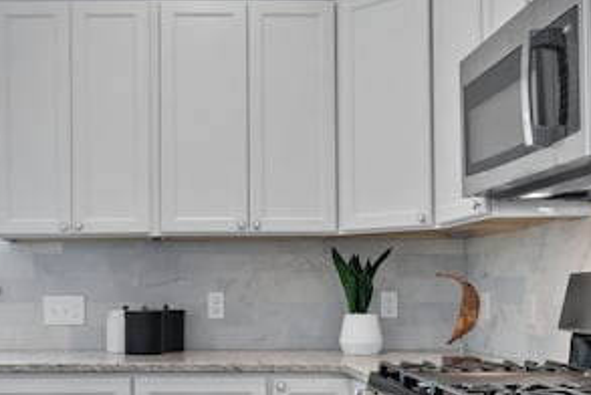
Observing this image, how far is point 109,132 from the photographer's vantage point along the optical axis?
131 inches

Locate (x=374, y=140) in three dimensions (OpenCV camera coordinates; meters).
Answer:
(0.28, -0.21, 3.33)

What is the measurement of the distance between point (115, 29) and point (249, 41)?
0.51 m

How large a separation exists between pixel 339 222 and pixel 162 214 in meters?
0.68

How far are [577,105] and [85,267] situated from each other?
230cm

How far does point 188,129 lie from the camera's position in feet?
11.1

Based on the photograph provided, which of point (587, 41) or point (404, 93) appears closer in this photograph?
point (587, 41)

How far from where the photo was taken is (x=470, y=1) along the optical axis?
9.32 feet

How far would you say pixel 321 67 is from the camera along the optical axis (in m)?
3.46

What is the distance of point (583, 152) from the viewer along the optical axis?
184cm

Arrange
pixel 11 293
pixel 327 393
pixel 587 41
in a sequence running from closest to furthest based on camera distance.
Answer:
pixel 587 41, pixel 327 393, pixel 11 293

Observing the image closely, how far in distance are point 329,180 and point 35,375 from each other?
1.33 metres

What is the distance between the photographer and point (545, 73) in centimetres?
195

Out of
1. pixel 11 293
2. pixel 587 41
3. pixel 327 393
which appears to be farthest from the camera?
pixel 11 293

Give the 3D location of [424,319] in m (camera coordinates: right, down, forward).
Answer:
(0.53, 0.51, 3.71)

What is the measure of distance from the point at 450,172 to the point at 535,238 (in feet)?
1.20

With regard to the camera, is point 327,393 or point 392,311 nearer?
point 327,393

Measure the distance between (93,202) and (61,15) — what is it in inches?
28.8

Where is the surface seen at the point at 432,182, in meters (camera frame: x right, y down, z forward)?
(0.48, -0.05, 3.17)

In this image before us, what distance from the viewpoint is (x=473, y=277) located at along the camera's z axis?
3.68 metres

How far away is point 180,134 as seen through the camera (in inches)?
132

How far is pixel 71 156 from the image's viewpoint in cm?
331

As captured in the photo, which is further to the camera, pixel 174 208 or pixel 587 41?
pixel 174 208
